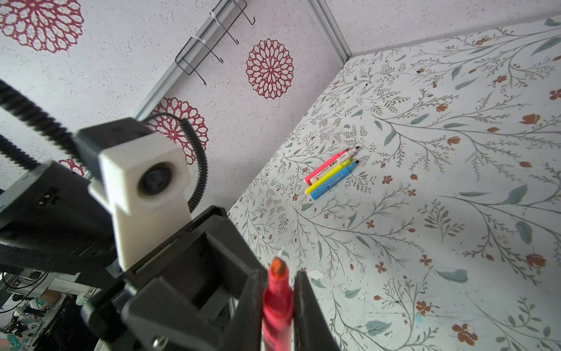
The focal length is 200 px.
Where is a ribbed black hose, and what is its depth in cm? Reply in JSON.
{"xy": [51, 128], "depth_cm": 10.3}
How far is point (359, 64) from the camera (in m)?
0.606
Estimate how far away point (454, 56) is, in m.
0.377
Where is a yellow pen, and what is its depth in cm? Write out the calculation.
Pixel: (345, 163)
Edge pixels: (306, 192), (351, 158)
Span in pixels = √((351 - 306)² + (192 - 158)²) = 56 px
Actual span ≈ 11.8 cm
Depth = focal length · actual span / span in pixels = 200 · 11.8 / 56 = 42.1 cm
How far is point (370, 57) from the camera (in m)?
0.582
